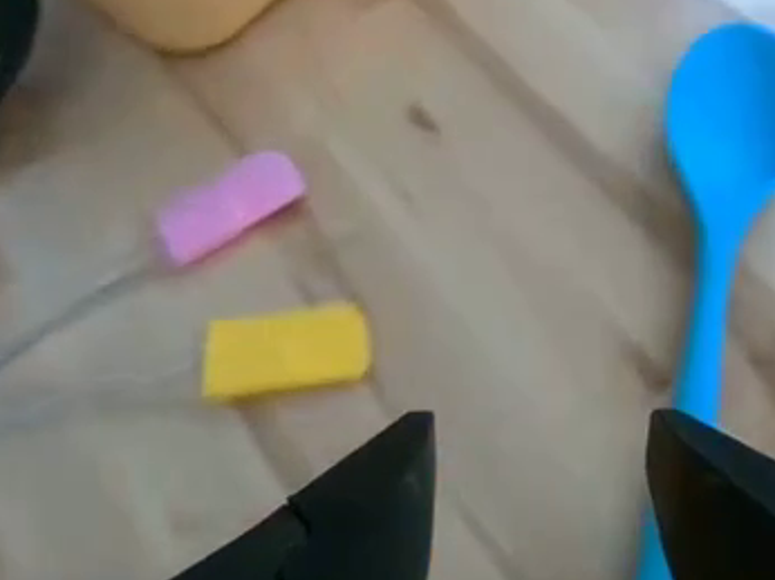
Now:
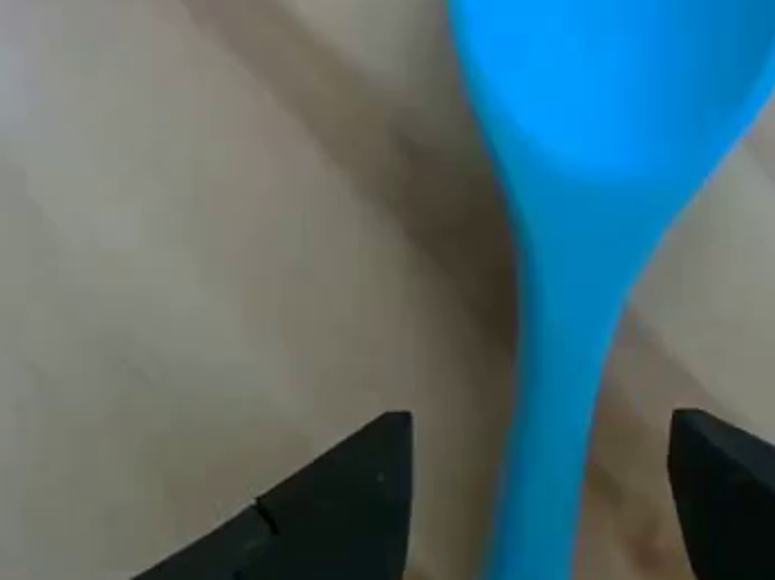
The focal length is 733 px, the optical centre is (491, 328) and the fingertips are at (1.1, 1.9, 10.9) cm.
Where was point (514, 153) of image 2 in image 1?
[691, 177]
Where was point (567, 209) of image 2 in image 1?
[715, 197]
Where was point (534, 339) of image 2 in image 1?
[703, 258]
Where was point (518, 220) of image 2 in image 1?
[695, 205]
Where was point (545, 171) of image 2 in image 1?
[705, 183]
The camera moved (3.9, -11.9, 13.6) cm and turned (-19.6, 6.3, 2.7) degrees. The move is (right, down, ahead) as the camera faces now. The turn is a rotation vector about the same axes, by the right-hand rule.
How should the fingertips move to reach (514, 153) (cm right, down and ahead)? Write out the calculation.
In image 1: (691, 177)
Lens distortion: small
With the camera's turn undone = (691, 177) rotated by (19.6, -6.3, -2.7) degrees = (614, -118)
Disparity in y = -118 - 153 = -271 px
Pixels from centre = -118 - 328 = -446 px
Depth = (focal length * move down - pixels from centre * move ahead) / disparity = (733 * (-11.9) - (-446) * 13.6) / (-271) = (-8722.7 - (-6065.6)) / (-271) = -2657.1 / (-271) = 9.8 cm
Right of the camera = (x - centre x) * depth / focal length = (514 - 491) * 9.8 / 733 = 0.3 cm
Down from the camera = (y - centre y) * depth / focal length = (153 - 328) * 9.8 / 733 = -2.3 cm
From the fingertips = (right, down, depth) - fingertips = (0.3, -2.3, 9.8) - (1.1, 1.9, 10.9) = (-0.8, -4.2, -1.1) cm
Between the fingers? no
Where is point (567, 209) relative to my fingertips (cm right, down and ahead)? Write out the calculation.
In image 1: (715, 197)
Lens distortion: small
With the camera's turn undone = (715, 197) rotated by (19.6, -6.3, -2.7) degrees = (639, -93)
Disparity in y = -93 - 209 = -302 px
Pixels from centre = -93 - 328 = -421 px
Depth = (focal length * move down - pixels from centre * move ahead) / disparity = (733 * (-11.9) - (-421) * 13.6) / (-302) = (-8722.7 - (-5725.6)) / (-302) = -2997.1 / (-302) = 9.9 cm
Right of the camera = (x - centre x) * depth / focal length = (567 - 491) * 9.9 / 733 = 1.0 cm
Down from the camera = (y - centre y) * depth / focal length = (209 - 328) * 9.9 / 733 = -1.6 cm
From the fingertips = (right, down, depth) - fingertips = (1.0, -1.6, 9.9) - (1.1, 1.9, 10.9) = (-0.1, -3.5, -1.0) cm
Between the fingers? no
